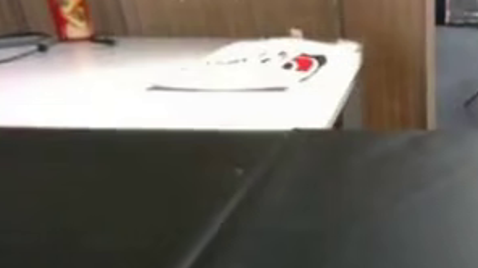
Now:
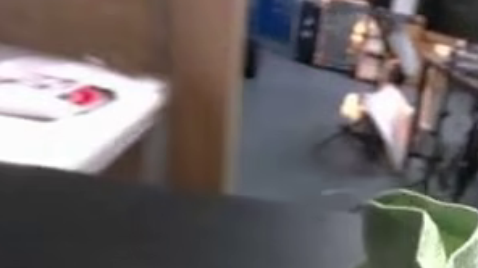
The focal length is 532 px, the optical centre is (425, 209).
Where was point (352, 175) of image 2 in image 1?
out of view
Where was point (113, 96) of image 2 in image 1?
[323, 60]
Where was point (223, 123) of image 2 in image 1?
[421, 74]
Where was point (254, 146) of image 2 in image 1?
hidden
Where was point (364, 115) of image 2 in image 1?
out of view
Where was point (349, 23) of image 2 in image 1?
out of view
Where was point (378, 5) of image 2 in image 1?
out of view
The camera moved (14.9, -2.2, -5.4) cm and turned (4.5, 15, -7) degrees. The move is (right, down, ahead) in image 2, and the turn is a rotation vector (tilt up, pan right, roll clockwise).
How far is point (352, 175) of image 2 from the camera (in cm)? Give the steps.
Same point in image 1: out of view, so can't triangulate
Estimated depth ~ 312.9 cm
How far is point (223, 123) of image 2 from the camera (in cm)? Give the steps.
Same point in image 1: (421, 74)
Lens distortion: small
With the camera's turn undone = (421, 74) rotated by (-4.5, -15, 7) degrees = (294, 106)
Parallax in x = 294 - 223 = 71 px
Pixels from centre = 294 - 425 = -131 px
Depth = (focal length * move right - pixels from centre * move ahead) / parallax = (532 * 14.9 - (-131) * (-5.4)) / 71 = (7926.8 - 707.4) / 71 = 7219.4 / 71 = 101.7 cm
